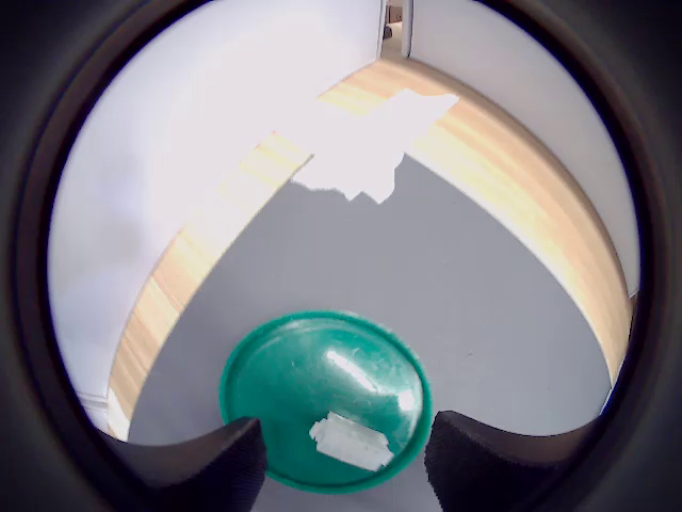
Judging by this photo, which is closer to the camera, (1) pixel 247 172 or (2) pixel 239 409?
(2) pixel 239 409

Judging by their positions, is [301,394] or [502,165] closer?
[301,394]

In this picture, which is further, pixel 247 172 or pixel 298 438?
pixel 247 172

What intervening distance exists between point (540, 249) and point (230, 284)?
6.24 inches

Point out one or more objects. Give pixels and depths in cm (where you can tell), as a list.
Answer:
- green lid [325,395]: 10.9 cm
- white terminal [350,442]

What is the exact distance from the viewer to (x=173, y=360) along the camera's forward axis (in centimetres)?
11.6

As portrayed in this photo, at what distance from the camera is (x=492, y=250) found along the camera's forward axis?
0.127 meters

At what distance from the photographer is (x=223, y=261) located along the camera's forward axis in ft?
0.426

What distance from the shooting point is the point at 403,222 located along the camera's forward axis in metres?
0.132

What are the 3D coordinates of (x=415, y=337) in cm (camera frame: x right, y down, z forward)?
(2.9, 3.0, 11.8)

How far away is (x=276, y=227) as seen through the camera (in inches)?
5.25

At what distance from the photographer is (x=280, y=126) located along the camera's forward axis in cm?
15.2

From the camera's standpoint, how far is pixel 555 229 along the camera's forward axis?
0.427ft

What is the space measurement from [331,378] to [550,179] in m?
0.180

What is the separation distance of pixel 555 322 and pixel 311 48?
0.662 ft

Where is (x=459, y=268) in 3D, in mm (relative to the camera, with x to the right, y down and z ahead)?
(51, 2, 126)

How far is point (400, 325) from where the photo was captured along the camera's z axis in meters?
0.120

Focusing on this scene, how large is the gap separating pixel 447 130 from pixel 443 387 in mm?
137
